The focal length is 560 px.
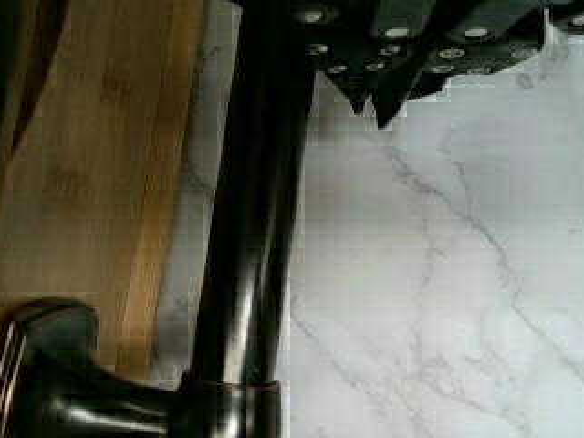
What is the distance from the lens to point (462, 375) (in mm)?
216

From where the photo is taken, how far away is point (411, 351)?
21.7 cm

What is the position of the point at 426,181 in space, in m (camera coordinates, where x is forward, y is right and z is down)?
(0.223, 0.052, -0.015)

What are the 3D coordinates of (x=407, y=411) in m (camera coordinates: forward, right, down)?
(0.215, 0.043, 0.072)

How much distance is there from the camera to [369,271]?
0.220m

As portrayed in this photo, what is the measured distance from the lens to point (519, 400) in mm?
214

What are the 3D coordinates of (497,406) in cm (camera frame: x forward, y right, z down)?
(21.4, 7.6, 6.9)

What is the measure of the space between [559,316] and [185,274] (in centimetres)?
14.3

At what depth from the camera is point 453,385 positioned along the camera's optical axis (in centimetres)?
21.5

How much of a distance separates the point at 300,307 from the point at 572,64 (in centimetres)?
14.2

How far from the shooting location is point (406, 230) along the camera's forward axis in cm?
22.1

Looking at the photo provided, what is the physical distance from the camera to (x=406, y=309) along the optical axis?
219 millimetres

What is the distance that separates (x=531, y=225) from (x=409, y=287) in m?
0.052

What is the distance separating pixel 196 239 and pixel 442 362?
0.105 meters

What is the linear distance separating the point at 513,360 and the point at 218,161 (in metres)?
0.136

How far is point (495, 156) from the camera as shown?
0.223 m

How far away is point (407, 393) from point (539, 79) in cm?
13.1

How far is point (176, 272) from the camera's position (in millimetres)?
222
